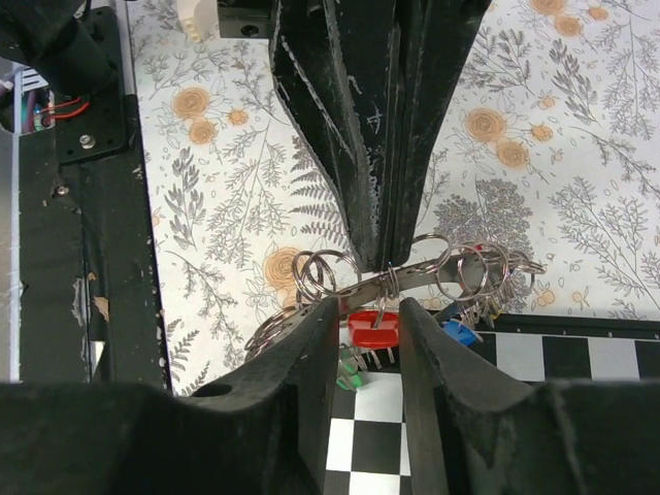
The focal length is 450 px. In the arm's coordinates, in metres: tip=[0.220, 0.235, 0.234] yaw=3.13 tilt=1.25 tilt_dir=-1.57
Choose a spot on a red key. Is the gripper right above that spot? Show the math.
Red key: pixel (370, 337)
Where the gripper would land: (372, 327)
Gap right in the picture ≈ -0.001 m
Gap up in the picture ≈ -0.003 m
Picture right, in the arm's axes = (cos(yaw), sin(yaw)) = (cos(3.13), sin(3.13)) = (-1.000, 0.012)
Picture up, in the arm's axes = (-sin(yaw), cos(yaw)) = (-0.012, -1.000)
Move = gap right × picture right + gap up × picture up = -0.001 × (-1.000, 0.012) + (-0.003) × (-0.012, -1.000) = (0.001, 0.003) m
Goal = tip + move = (0.220, 0.235) + (0.001, 0.003) = (0.221, 0.238) m
Length of the move = √(0.001² + 0.003²) = 0.003 m
Lined up (within 0.02 m)? 0.003 < 0.02, so yes
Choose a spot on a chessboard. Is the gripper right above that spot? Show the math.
Chessboard: pixel (543, 348)
Where the gripper would land: (372, 327)
Gap right in the picture ≈ 0.125 m
Gap up in the picture ≈ 0.019 m (measured parallel to the ground, though from here the point appears below the landing spot)
Picture right, in the arm's axes = (cos(yaw), sin(yaw)) = (cos(3.13), sin(3.13)) = (-1.000, 0.012)
Picture up, in the arm's axes = (-sin(yaw), cos(yaw)) = (-0.012, -1.000)
Move = gap right × picture right + gap up × picture up = 0.125 × (-1.000, 0.012) + 0.019 × (-0.012, -1.000) = (-0.125, -0.017) m
Goal = tip + move = (0.220, 0.235) + (-0.125, -0.017) = (0.095, 0.218) m
Length of the move = √((-0.125)² + (-0.017)²) = 0.126 m
Lined up (within 0.02 m)? 0.126 ≥ 0.02, so no
